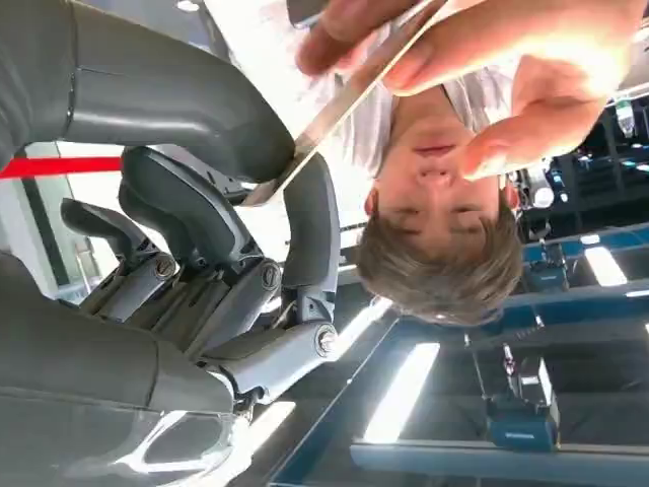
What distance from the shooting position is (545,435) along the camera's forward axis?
1982 mm

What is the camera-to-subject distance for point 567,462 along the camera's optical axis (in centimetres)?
213.2

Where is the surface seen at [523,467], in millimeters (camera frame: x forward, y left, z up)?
(2226, -985, -1113)

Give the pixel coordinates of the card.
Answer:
[340, 102]

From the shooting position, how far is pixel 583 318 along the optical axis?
3.792 metres

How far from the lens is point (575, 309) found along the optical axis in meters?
3.795

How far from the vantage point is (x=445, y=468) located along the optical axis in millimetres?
2424

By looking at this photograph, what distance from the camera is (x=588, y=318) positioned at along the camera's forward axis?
3.783 metres

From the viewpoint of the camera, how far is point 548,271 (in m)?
4.269

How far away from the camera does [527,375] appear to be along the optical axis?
2045 mm
